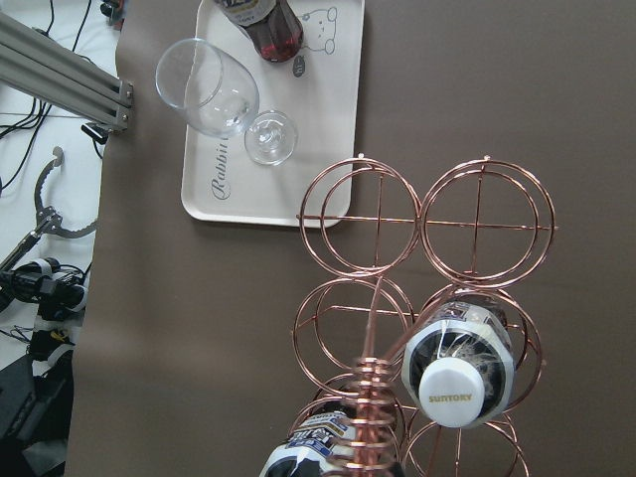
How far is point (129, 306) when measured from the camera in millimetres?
619

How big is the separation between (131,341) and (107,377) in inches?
2.40

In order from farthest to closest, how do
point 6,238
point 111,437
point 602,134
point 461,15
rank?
point 6,238, point 111,437, point 461,15, point 602,134

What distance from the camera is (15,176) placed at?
81.1 centimetres

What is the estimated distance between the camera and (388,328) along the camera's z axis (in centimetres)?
53.1

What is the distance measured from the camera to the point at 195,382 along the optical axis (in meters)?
0.589

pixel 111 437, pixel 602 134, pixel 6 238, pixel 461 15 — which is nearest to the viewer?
pixel 602 134

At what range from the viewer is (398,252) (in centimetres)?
53.3

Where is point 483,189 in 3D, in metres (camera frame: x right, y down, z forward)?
(0.183, -0.058, 0.513)

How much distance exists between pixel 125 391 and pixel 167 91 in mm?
412

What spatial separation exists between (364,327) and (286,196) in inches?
7.24

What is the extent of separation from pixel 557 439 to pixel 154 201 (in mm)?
553

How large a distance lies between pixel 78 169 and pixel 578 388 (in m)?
0.785

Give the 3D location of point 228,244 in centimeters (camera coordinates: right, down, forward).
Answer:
(-11.5, 0.5, 58.8)

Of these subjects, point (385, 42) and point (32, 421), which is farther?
point (32, 421)

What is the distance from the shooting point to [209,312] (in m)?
0.589

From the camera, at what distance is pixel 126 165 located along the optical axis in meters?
0.629

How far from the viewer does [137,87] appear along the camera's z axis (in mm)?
630

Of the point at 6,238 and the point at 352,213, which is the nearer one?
the point at 352,213

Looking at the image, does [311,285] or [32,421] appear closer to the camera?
[311,285]

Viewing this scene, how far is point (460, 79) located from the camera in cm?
52.5

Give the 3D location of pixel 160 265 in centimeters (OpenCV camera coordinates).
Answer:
(-20.9, 3.2, 61.1)

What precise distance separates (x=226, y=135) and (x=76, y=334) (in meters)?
0.497
